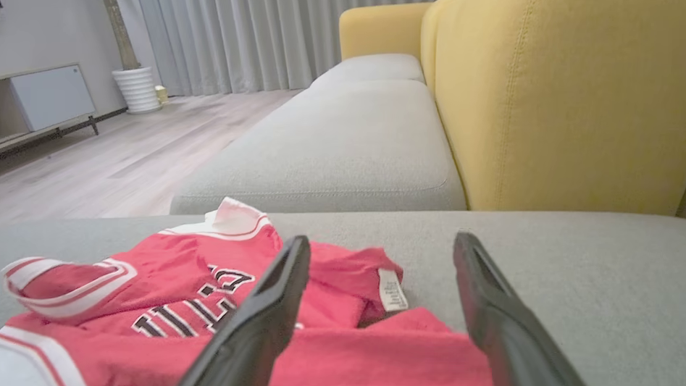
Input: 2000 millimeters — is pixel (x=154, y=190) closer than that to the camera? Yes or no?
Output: Yes
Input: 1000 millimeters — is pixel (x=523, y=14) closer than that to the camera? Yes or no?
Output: Yes
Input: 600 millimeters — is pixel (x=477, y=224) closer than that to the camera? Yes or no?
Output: Yes
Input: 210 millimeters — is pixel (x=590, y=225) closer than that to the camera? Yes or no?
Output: No
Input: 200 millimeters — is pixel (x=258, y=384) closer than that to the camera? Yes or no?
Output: Yes
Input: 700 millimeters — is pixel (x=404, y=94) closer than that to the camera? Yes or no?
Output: No
